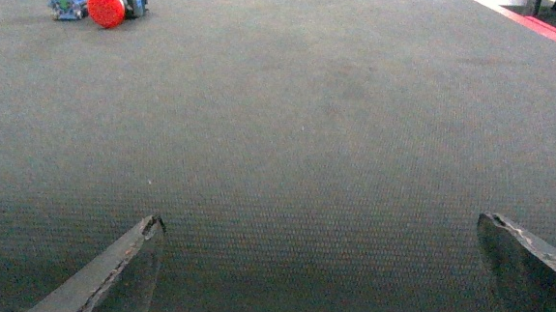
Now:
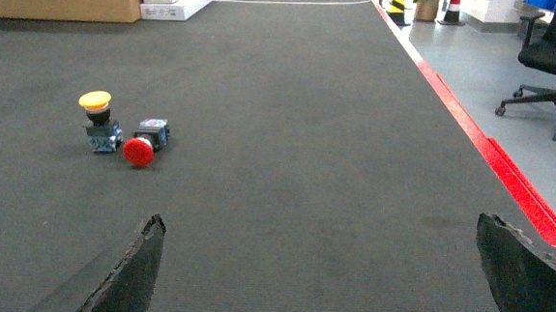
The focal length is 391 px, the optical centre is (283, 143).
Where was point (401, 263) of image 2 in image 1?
[439, 88]
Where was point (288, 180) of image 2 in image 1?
[289, 36]
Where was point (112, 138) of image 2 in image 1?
[77, 2]
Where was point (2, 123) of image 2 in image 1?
out of view
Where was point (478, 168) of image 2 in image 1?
[518, 32]
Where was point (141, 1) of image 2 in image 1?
out of view
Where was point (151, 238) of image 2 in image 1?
on the gripper
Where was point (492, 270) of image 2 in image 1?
on the gripper
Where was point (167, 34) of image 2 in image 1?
out of view
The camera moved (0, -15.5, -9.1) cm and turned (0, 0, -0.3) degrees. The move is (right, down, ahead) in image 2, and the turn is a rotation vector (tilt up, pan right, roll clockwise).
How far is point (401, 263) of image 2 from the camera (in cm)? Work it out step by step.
In image 1: (439, 88)
Lens distortion: small
Corrected for the turn = (439, 88) rotated by (0, 0, 0.3) degrees = (439, 89)
Disparity in y = 89 - 263 = -174 px
Pixels from centre = 89 - 143 = -54 px
Depth = (focal length × move down - pixels from centre × move ahead) / disparity = (391 × (-15.5) - (-54) × (-9.1)) / (-174) = (-6060.5 - 491.4) / (-174) = -6551.9 / (-174) = 37.7 cm
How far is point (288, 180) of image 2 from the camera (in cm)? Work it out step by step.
In image 1: (289, 36)
Lens distortion: small
Corrected for the turn = (289, 36) rotated by (0, 0, 0.3) degrees = (290, 36)
Disparity in y = 36 - 180 = -144 px
Pixels from centre = 36 - 143 = -107 px
Depth = (focal length × move down - pixels from centre × move ahead) / disparity = (391 × (-15.5) - (-107) × (-9.1)) / (-144) = (-6060.5 - 973.7) / (-144) = -7034.2 / (-144) = 48.8 cm
